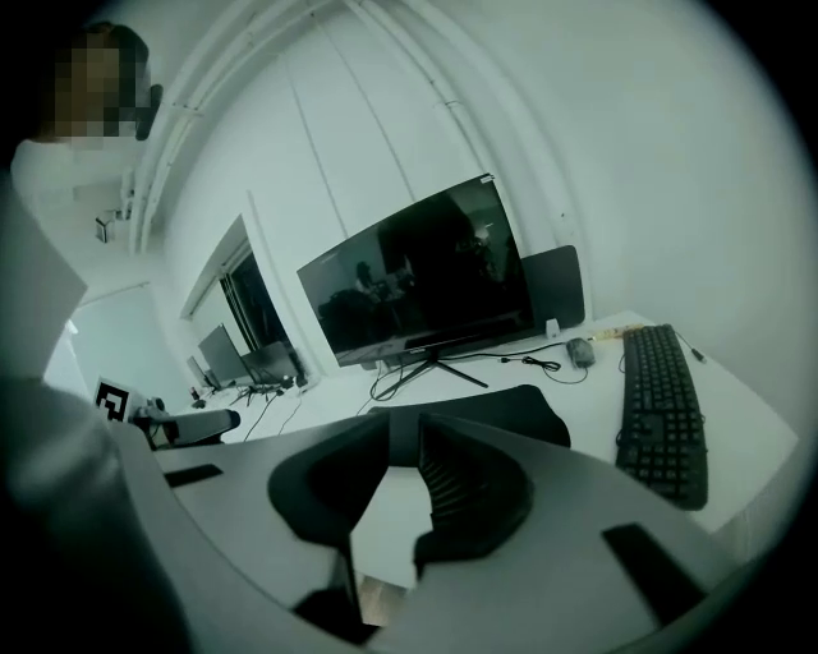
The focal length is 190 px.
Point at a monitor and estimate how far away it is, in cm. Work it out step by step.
Pixel: (432, 280)
Edge pixels: (391, 216), (441, 351)
Size in the image = √((441 - 391)² + (351 - 216)²) = 144 px
True size ≈ 37.4 cm
Distance from the camera = focal length × true size / size in the image = 190 × 37.4 / 144 = 49.3 cm
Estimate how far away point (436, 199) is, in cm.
39.3
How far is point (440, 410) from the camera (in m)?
0.434
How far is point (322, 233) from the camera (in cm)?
75.4
